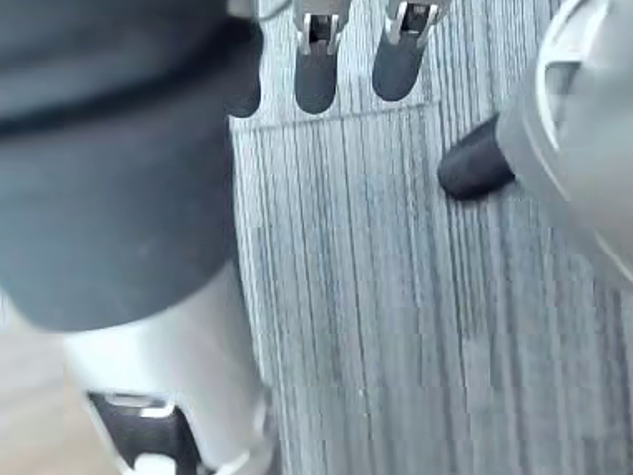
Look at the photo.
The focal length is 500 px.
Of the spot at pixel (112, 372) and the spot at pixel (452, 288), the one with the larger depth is the spot at pixel (452, 288).
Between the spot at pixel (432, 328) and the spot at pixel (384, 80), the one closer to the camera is the spot at pixel (384, 80).
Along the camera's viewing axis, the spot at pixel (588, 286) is 57 cm out.
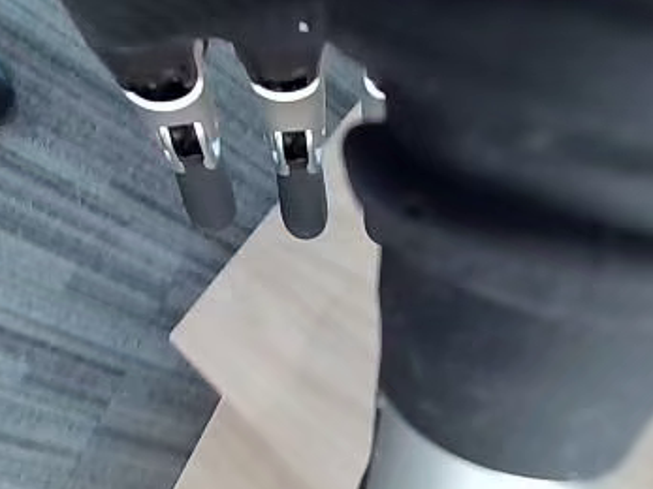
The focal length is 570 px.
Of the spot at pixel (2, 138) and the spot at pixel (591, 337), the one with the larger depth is the spot at pixel (2, 138).
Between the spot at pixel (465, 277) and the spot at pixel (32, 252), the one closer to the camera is the spot at pixel (465, 277).
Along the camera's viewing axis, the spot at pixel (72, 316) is 61 cm out.
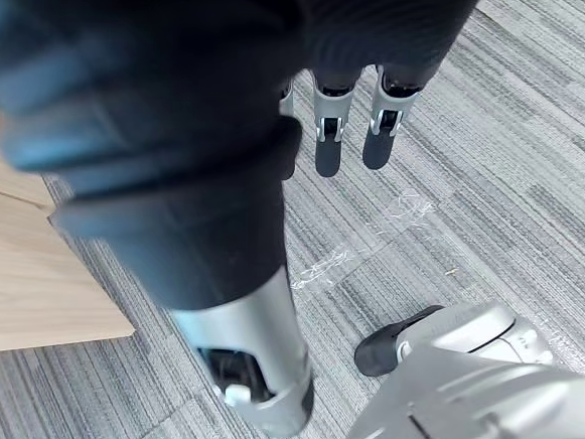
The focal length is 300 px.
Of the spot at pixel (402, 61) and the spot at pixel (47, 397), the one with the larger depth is the spot at pixel (47, 397).
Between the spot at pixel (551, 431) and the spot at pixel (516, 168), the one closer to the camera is the spot at pixel (551, 431).
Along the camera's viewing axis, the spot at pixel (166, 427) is 57 cm out.
